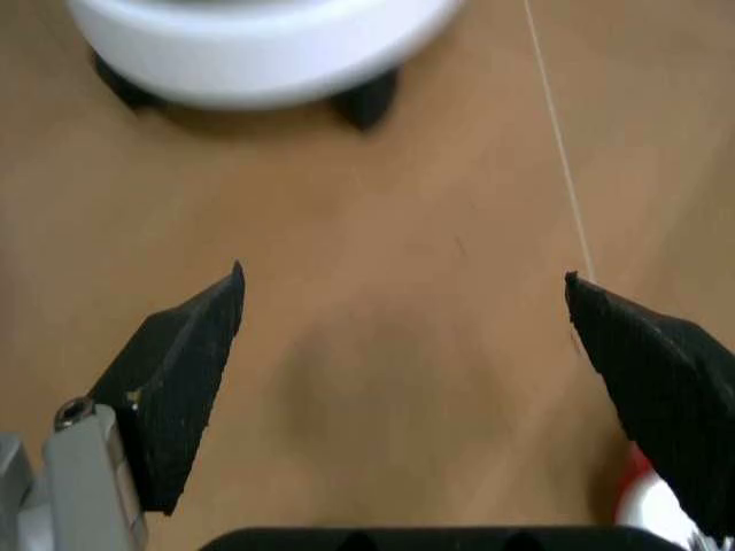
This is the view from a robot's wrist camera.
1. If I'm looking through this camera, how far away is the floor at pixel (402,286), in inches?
10.9 inches
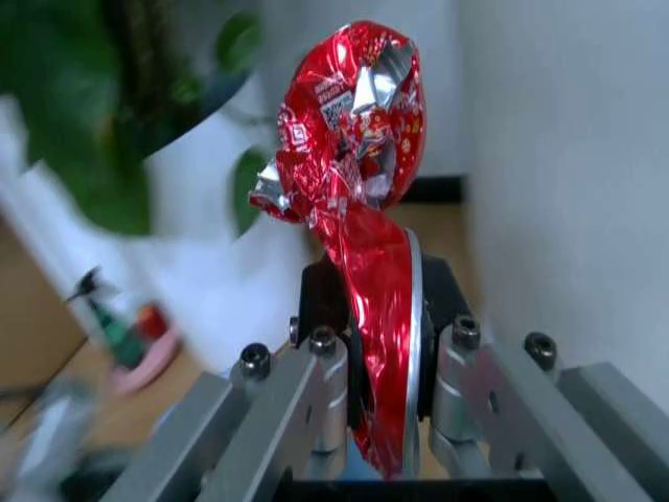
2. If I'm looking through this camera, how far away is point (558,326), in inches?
13.2 inches
